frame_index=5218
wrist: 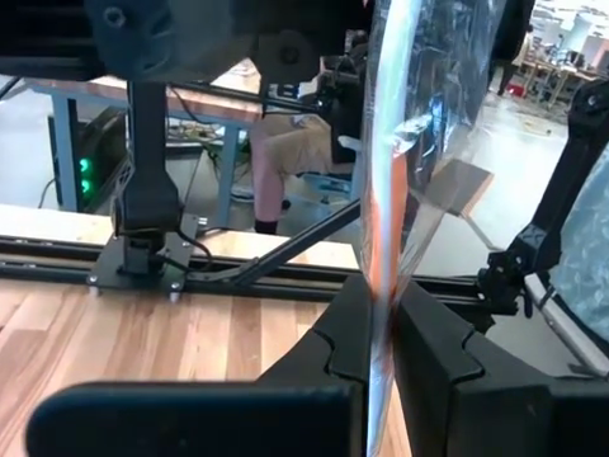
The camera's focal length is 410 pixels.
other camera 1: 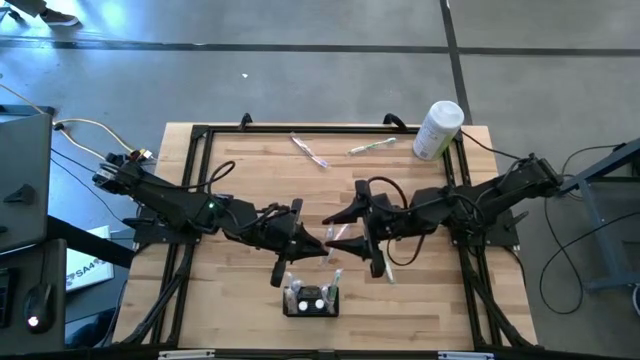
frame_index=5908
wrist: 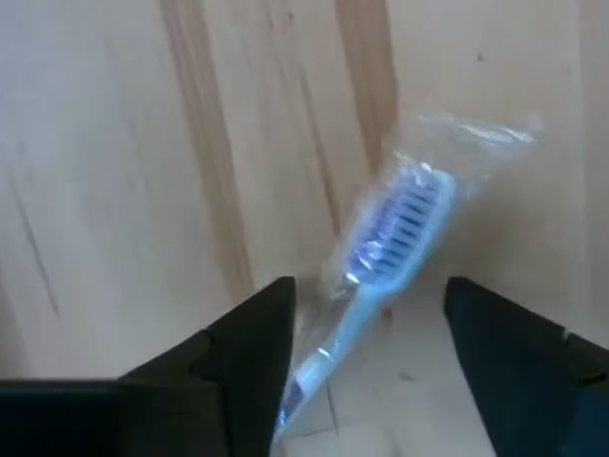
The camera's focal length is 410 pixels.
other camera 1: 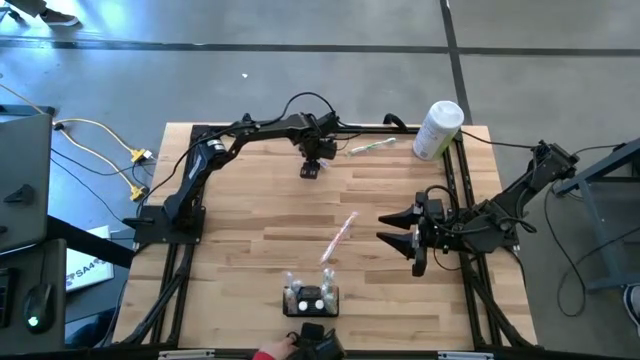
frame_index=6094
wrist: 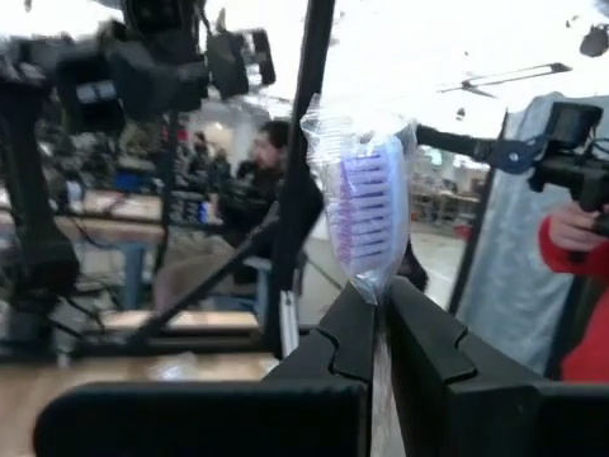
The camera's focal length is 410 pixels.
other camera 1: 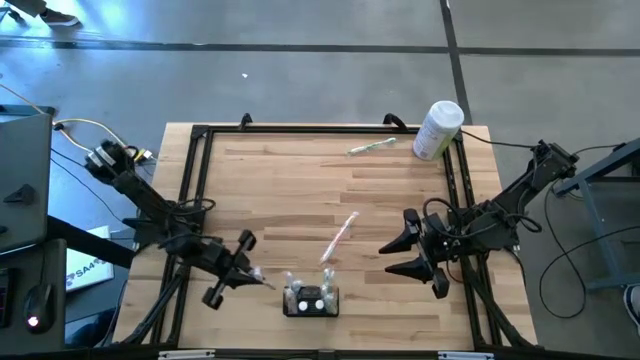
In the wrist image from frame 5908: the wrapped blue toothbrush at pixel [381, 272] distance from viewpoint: 83 mm.
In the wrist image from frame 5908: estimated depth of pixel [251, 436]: 66 mm.
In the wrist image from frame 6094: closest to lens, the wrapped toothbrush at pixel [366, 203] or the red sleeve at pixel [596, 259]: The wrapped toothbrush.
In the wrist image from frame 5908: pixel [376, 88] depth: 72 mm.
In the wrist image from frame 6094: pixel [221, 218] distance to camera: 1939 mm.
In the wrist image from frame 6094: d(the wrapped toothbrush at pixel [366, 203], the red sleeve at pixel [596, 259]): 730 mm.
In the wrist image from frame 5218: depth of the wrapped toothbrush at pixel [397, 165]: 79 mm.
